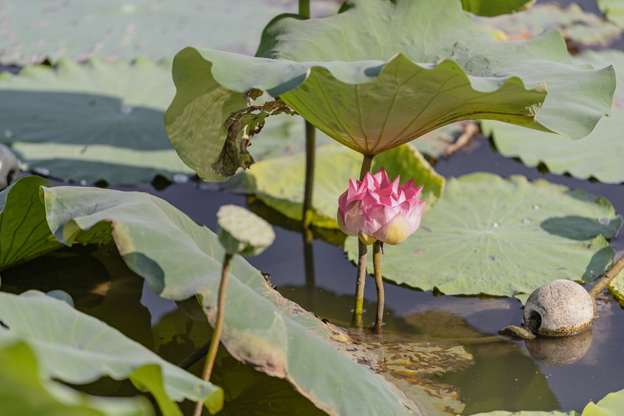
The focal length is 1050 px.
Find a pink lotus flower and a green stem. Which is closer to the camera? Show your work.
Pink lotus flower: pixel (380, 209), depth ≈ 143.7 cm
Green stem: pixel (360, 257), depth ≈ 158.9 cm
Depths: 143.7 < 158.9
Closer: pink lotus flower
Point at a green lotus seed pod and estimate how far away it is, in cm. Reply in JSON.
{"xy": [243, 231], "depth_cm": 110.3}
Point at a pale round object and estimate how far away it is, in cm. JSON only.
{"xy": [559, 309], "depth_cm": 161.1}
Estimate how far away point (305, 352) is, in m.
1.286
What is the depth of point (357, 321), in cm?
167.3
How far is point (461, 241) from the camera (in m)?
1.861
